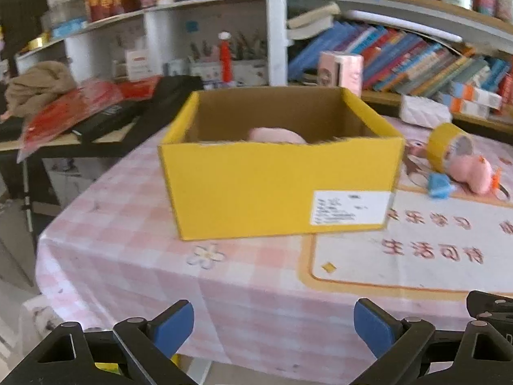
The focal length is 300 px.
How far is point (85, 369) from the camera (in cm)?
6.1
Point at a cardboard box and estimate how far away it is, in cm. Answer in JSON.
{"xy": [229, 186], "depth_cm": 29.3}
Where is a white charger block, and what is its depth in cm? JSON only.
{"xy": [425, 112], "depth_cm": 60.9}
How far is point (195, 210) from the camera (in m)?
0.308
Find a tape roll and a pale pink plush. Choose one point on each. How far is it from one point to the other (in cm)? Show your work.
Tape roll: pixel (448, 141), depth ≈ 41.0 cm
Pale pink plush: pixel (265, 133), depth ≈ 35.2 cm
Offset in the image plane ≈ 28.6 cm
Depth offset = 41.0 − 35.2 = 5.8 cm
Total distance = √(offset in the image plane² + depth offset²) = √(28.6² + 5.8²) = 29.2 cm
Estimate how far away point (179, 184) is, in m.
0.286
